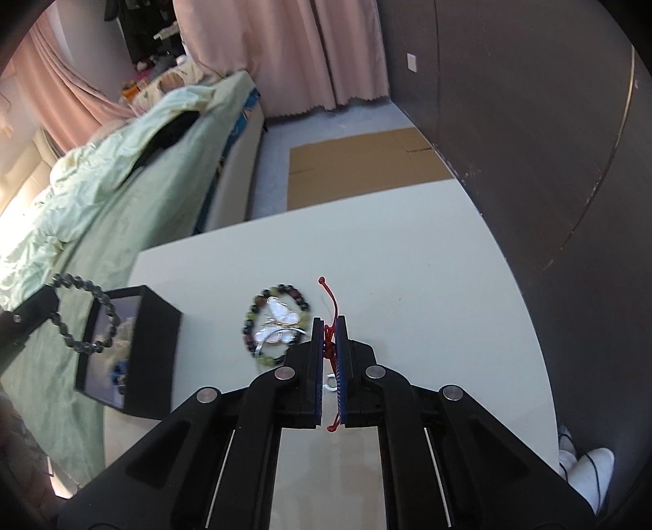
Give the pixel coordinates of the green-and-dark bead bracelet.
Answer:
(248, 327)

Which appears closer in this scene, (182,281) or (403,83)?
(182,281)

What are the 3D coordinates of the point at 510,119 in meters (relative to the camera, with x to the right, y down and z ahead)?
(0.480, -0.370, 0.443)

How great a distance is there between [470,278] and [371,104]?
5.304 feet

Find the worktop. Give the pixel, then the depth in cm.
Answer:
(428, 285), 19.4 cm

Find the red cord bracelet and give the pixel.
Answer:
(329, 349)

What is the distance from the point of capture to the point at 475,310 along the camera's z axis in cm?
17.1

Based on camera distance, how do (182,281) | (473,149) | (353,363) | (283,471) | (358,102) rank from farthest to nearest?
(358,102) > (473,149) > (182,281) > (283,471) > (353,363)

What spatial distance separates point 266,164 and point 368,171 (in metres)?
0.538

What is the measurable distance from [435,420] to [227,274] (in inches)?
9.10

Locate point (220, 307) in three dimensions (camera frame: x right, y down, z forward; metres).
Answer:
(-0.103, 0.044, 0.224)

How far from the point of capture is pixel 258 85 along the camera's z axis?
119.3cm

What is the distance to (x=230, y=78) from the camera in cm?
99.0

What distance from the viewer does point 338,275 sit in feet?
0.718

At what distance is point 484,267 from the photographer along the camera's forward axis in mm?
188

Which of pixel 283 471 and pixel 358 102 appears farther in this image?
pixel 358 102

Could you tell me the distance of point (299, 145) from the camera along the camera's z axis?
1240mm

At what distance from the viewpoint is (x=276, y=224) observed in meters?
0.270

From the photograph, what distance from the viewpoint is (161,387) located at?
0.168 m

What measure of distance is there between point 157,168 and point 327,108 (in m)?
1.189
